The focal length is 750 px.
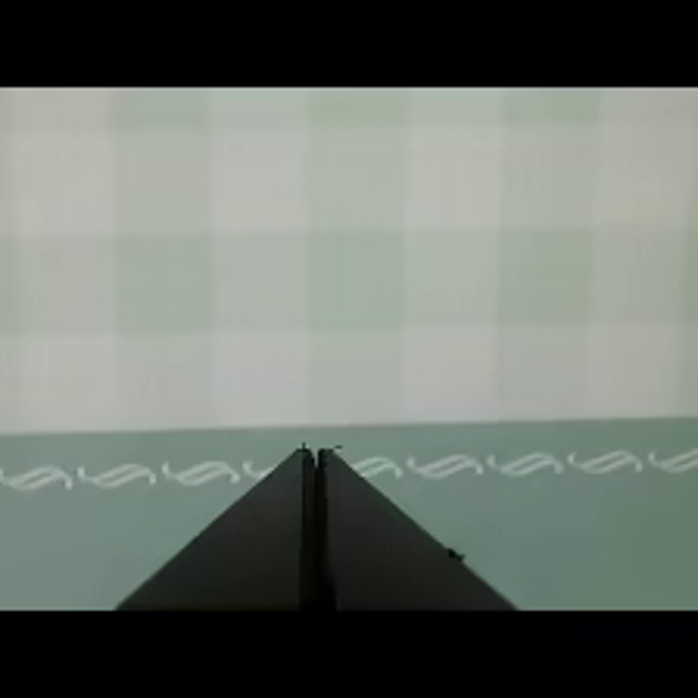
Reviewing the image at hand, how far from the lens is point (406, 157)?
0.307 m

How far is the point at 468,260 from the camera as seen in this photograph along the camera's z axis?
0.313m

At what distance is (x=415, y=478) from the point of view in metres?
0.325

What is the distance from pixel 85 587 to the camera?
0.326 metres

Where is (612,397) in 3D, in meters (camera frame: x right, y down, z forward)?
(0.124, 0.016, 0.323)

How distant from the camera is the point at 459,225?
1.021 feet

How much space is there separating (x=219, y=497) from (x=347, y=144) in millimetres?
158

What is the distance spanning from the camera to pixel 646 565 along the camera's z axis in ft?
1.091

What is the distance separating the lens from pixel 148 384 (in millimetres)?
318

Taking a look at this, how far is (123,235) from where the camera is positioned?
0.309m

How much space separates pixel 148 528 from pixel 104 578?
0.097 ft

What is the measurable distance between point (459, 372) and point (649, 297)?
0.283ft

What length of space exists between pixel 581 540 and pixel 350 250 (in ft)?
0.534

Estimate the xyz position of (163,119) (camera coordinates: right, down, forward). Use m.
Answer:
(-0.065, -0.098, 0.303)

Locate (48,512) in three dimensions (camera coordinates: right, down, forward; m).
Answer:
(-0.120, 0.065, 0.323)

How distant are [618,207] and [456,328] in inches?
3.29

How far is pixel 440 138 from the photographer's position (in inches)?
12.04

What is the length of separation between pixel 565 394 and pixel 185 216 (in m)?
0.178
